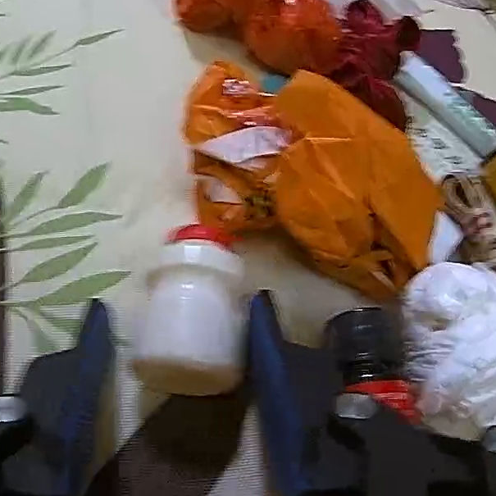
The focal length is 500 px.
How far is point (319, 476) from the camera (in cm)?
6.4
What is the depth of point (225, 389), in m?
0.11
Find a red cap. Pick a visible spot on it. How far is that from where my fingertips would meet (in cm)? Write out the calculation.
Where the fingertips would meet: at (176, 320), depth ≈ 13.1 cm
Red cap: at (196, 231), depth ≈ 12.7 cm
Forward = object depth - fingertip depth = 12.7 - 13.1 = -0.4 cm
Right of the fingertips ≈ 0.5 cm
Down from the fingertips ≈ -2.4 cm
Straight-line distance = √(forward² + right² + down²) = √((-0.4)² + 0.5² + (-2.4)²) = 2.5 cm
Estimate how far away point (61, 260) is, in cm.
13.8
